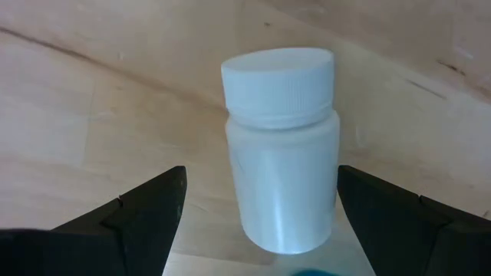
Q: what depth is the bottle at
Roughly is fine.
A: 3 in
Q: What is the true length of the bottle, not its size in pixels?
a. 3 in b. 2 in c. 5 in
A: a.
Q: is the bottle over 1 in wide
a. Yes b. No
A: a.
